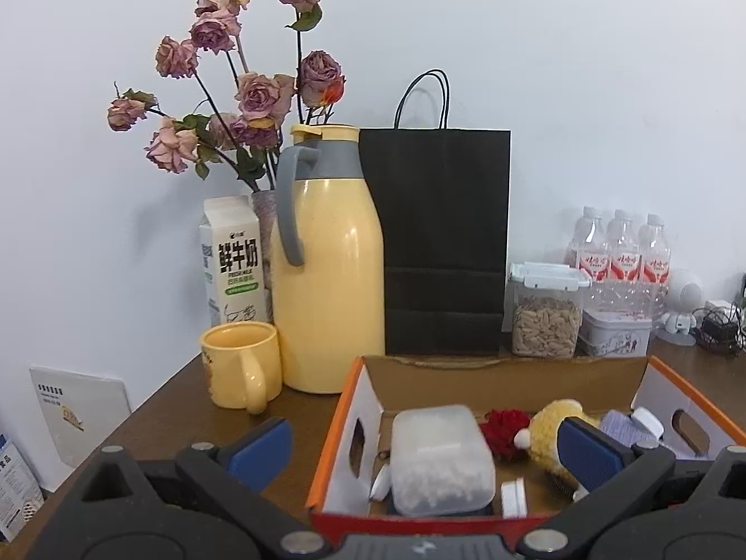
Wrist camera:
To drag the yellow mug away from the centre of the photo, which way should it be pulled, right or left? -> left
If you read the image row by row starting at the top edge, which of the yellow thermos jug or the yellow mug comes up first? -> the yellow thermos jug
Rejecting the object shown higher in the frame, which of the yellow thermos jug or the yellow mug would be chosen? -> the yellow mug
Imagine arms parked at each side of the frame. Which arm, left or right, would need to stretch more to reach the yellow mug? -> right
